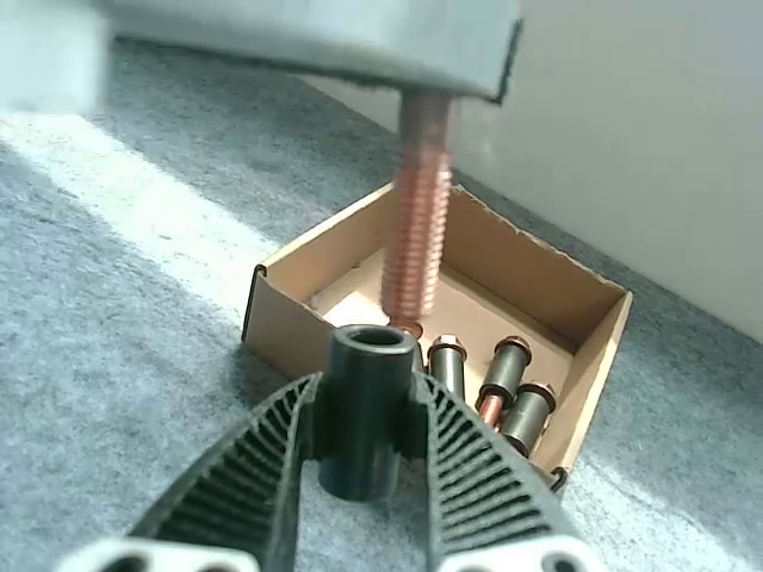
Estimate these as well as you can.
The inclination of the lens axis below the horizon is 38 deg.
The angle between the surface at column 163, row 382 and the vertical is 90 deg.
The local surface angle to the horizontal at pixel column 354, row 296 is 1 deg.
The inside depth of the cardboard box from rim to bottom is 50 millimetres.
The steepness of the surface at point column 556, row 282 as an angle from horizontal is 86 deg.
